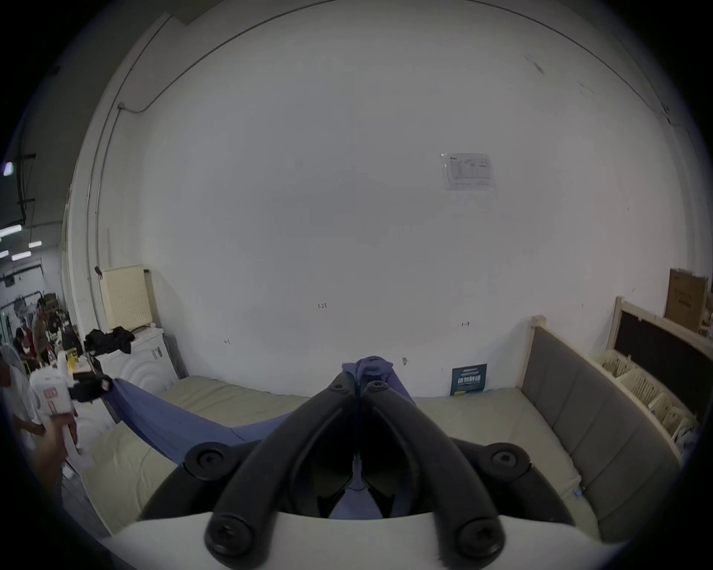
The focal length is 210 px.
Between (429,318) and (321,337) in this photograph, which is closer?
(429,318)

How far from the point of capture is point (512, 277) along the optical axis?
0.739 metres

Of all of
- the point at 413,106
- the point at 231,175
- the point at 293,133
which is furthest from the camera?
the point at 231,175

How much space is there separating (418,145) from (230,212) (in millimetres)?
932

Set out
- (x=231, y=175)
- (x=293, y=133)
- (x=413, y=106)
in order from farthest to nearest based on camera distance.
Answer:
(x=231, y=175)
(x=293, y=133)
(x=413, y=106)

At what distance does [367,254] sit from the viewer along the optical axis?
0.831 m

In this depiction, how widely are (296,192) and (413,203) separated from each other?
1.613 ft

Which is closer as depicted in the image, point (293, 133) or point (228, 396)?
point (293, 133)

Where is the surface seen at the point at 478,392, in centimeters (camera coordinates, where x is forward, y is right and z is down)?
(80.0, 57.4, 50.6)

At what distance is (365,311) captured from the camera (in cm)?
87.4

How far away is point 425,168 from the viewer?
2.392 feet

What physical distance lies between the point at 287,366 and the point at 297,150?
1.043m

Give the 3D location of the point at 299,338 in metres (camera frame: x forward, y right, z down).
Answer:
(0.951, -0.270, 0.254)

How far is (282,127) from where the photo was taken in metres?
0.783

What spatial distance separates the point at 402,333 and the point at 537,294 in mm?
662

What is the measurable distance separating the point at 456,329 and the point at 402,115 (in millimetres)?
948

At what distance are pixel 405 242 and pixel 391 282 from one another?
167 mm

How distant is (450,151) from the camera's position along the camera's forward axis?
2.278 feet

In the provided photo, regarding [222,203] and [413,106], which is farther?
[222,203]

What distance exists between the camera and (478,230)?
2.416 feet

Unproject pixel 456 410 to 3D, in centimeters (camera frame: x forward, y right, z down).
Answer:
(71.8, 41.6, 52.3)

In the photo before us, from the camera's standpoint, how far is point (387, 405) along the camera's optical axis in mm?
75

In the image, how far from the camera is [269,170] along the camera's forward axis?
833mm
